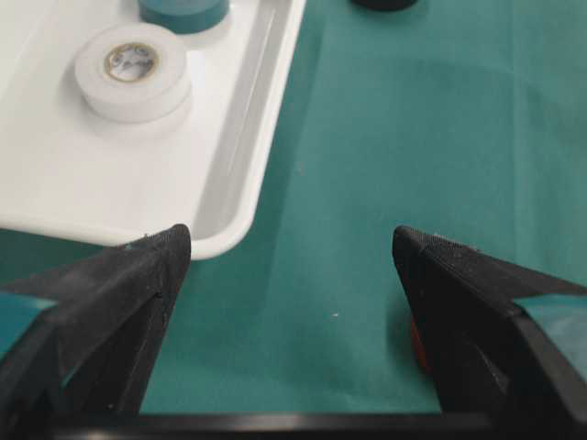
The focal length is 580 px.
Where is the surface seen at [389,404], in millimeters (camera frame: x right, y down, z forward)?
(56, 101, 312)

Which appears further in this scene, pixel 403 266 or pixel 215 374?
pixel 215 374

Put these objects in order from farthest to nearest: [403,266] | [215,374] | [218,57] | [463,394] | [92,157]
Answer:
[218,57]
[92,157]
[215,374]
[403,266]
[463,394]

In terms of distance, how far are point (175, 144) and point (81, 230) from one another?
10.3 cm

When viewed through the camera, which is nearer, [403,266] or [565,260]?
[403,266]

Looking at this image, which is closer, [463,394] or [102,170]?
[463,394]

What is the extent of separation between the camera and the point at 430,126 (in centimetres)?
40.8

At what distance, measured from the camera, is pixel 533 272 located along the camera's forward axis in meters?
0.118

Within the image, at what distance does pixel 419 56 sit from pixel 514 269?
1.156ft

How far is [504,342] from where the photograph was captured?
3.87 inches

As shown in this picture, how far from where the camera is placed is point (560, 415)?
0.280 feet

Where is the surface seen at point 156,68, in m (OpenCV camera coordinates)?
(-0.087, -0.101, 0.397)

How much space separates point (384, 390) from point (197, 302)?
0.379 feet

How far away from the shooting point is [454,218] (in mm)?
371

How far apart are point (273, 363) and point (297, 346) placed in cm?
1.6

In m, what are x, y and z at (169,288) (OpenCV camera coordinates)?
(-0.029, 0.018, 0.148)

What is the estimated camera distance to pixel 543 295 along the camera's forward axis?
4.08 inches

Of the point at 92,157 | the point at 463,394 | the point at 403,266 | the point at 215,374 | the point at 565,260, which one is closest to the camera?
the point at 463,394

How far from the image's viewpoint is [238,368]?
0.319 meters

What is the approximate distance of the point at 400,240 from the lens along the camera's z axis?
0.518 ft

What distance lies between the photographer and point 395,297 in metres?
0.343

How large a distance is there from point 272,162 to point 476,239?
139mm

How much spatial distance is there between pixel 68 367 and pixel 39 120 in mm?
345
